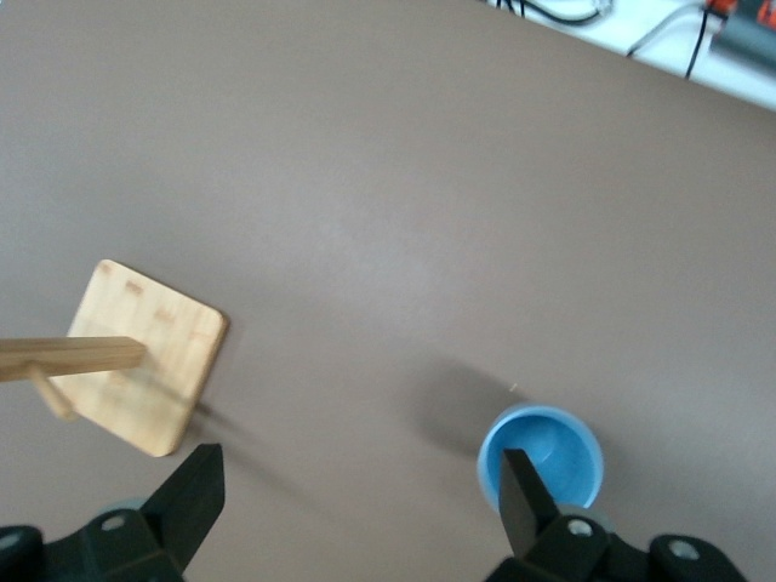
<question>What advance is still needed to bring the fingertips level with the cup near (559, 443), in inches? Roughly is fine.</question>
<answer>The approach depth from the fingertips to the cup near (559, 443) is about 9 in.</answer>
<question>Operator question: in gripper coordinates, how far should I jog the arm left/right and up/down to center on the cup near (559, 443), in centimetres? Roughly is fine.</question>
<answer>To line the gripper up with the cup near (559, 443) in its own frame, it should move 15 cm right and 8 cm down.</answer>
